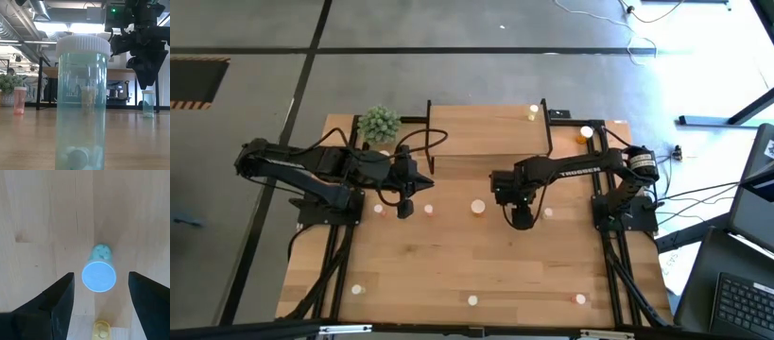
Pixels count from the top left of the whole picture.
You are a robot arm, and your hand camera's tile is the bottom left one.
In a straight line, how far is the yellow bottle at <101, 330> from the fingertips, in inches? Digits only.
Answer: 4.6
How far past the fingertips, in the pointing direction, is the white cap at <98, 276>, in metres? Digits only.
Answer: 0.007
